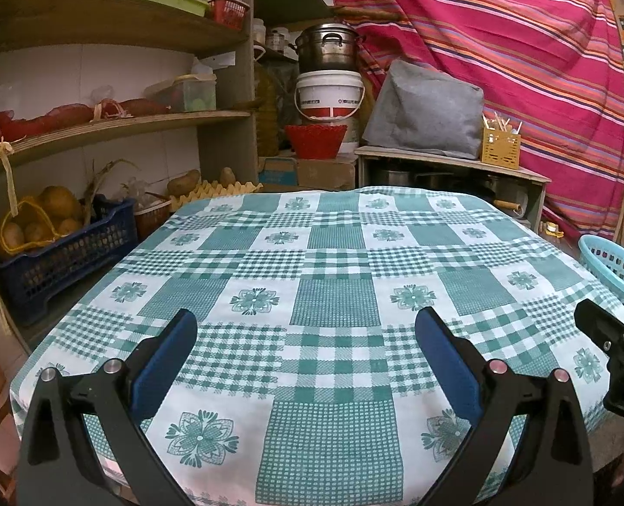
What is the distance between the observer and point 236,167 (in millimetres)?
917

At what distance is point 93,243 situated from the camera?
15.36 inches

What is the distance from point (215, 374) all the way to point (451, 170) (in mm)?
1162

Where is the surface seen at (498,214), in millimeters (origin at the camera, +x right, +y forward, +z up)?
(398, 462, 75)

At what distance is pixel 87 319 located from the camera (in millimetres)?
206

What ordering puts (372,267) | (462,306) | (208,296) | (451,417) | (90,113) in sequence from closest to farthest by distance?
(451,417) → (462,306) → (208,296) → (372,267) → (90,113)

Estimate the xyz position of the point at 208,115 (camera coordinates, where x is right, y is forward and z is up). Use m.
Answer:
(-0.284, 0.621, 0.376)

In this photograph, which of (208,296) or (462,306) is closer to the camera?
(462,306)

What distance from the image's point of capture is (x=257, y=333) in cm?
21.5

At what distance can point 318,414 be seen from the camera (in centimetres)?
14.8

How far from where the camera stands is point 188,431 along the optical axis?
12.9 cm

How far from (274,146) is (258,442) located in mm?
1083

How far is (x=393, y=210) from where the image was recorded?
0.49 m

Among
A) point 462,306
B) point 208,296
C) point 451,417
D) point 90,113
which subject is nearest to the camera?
point 451,417

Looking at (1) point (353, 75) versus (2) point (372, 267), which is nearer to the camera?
(2) point (372, 267)

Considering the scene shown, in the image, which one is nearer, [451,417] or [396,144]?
[451,417]

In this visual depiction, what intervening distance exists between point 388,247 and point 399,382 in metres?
0.22

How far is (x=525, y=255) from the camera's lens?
0.31 metres

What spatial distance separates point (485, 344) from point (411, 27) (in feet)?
4.50

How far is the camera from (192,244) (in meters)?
0.38

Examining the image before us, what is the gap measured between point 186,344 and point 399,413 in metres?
0.14

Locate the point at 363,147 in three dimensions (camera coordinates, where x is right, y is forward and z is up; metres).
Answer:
(0.218, 1.032, 0.434)

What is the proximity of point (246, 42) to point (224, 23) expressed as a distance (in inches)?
5.54
